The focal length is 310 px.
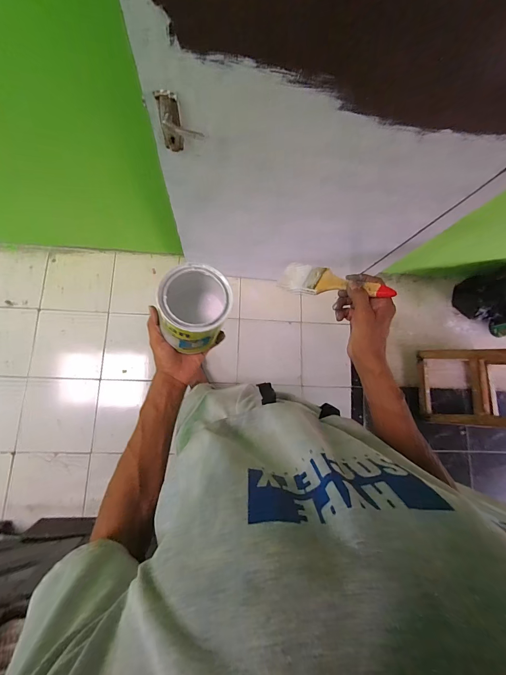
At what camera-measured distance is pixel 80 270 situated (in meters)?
1.44

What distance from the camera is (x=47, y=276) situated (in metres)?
1.41

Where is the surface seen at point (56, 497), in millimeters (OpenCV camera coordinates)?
(-820, 660, 1319)

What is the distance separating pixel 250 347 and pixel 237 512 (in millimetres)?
1298

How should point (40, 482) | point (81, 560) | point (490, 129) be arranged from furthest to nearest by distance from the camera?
point (40, 482)
point (490, 129)
point (81, 560)

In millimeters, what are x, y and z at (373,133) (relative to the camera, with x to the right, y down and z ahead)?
(252, -430, 626)

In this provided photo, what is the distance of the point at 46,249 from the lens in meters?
1.41

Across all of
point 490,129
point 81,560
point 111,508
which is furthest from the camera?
point 490,129

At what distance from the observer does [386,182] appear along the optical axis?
755 millimetres

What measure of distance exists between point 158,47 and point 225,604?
68.0 cm

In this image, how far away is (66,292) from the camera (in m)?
1.42

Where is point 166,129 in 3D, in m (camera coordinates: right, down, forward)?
(-0.180, -0.435, 0.608)

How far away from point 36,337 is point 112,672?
152.3 cm

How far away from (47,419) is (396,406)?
1.47 metres

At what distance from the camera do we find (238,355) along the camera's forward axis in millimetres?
1516

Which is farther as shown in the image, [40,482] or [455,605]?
[40,482]

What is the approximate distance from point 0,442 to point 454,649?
5.594 ft

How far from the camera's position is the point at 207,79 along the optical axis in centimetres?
51.8

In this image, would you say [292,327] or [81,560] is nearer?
[81,560]

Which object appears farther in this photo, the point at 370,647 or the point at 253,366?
the point at 253,366

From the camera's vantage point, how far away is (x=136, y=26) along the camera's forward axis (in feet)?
1.39

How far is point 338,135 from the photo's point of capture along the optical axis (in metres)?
0.65

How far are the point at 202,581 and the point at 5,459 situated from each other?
1.59 meters
